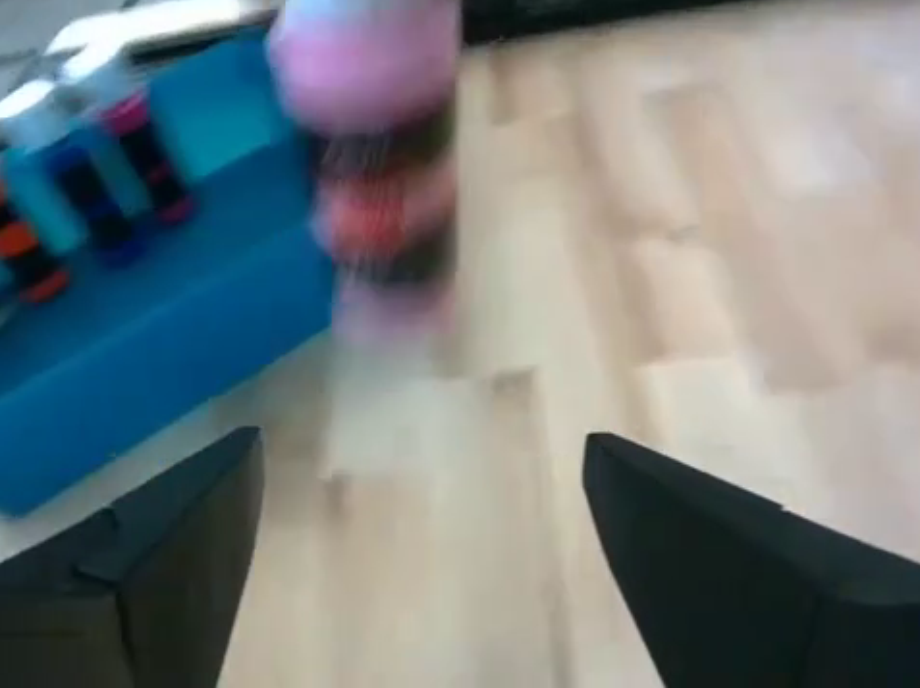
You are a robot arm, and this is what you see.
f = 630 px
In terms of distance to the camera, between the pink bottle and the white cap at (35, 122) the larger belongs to the white cap.
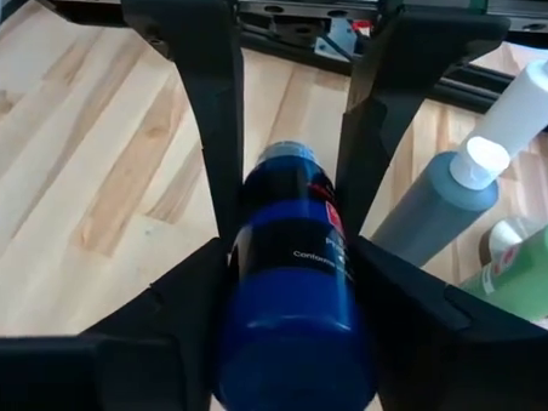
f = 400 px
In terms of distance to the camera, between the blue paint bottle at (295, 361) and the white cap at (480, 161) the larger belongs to the white cap.
